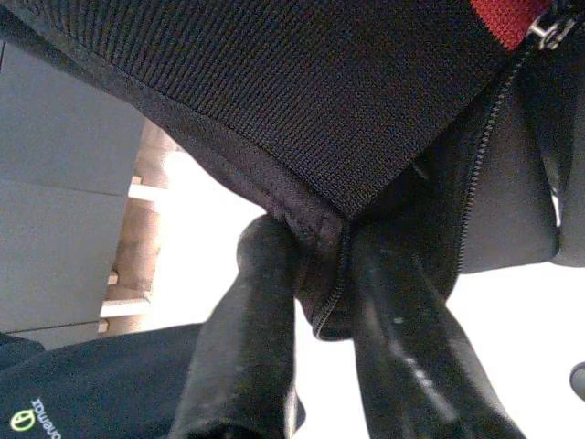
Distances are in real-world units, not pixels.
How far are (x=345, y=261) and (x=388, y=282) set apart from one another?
0.065 feet

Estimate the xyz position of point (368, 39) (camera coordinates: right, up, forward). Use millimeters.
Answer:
(15, 36, 71)

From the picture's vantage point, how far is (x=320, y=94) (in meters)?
0.08

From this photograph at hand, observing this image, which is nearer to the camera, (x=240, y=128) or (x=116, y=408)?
(x=240, y=128)

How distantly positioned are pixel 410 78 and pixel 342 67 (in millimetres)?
14

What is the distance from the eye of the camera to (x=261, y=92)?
0.08 metres

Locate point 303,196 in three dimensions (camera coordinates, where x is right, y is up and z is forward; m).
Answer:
(0.002, 0.006, 0.086)

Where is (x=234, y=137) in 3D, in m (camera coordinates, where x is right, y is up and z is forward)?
(-0.013, 0.019, 0.083)

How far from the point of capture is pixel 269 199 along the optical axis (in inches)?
3.65

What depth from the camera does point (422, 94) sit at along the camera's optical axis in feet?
0.25

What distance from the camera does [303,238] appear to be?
0.09 metres

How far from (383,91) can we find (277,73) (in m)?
0.02

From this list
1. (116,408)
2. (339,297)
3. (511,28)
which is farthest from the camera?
(116,408)

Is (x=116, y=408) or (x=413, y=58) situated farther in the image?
(x=116, y=408)

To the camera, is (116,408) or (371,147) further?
(116,408)

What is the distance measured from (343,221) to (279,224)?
0.055 feet

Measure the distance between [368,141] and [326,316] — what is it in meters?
0.05

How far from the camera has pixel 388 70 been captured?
74 millimetres

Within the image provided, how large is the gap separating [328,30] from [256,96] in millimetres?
19

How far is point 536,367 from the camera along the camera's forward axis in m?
0.58

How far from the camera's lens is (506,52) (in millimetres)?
71

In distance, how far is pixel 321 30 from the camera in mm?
70

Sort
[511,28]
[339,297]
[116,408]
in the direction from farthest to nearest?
[116,408], [339,297], [511,28]
